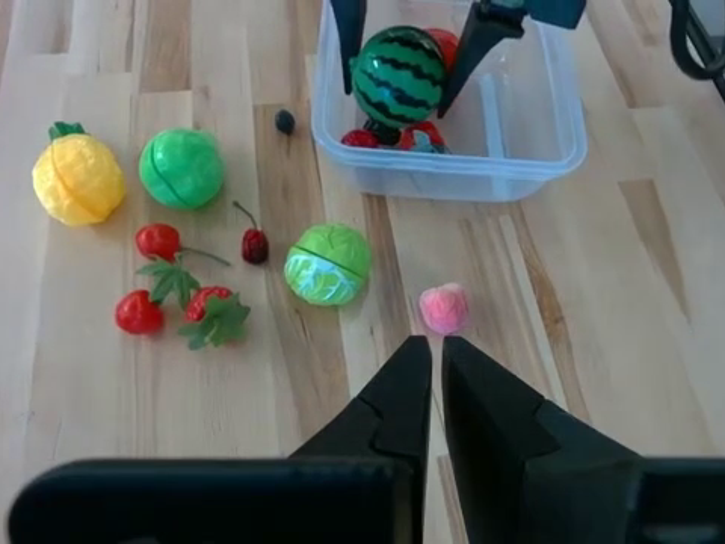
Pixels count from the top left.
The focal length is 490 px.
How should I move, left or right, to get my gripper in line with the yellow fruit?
left

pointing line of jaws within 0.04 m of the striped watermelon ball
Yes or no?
no

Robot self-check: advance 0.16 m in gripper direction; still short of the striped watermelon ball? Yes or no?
yes

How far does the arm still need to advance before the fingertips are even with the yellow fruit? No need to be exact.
roughly 0.19 m

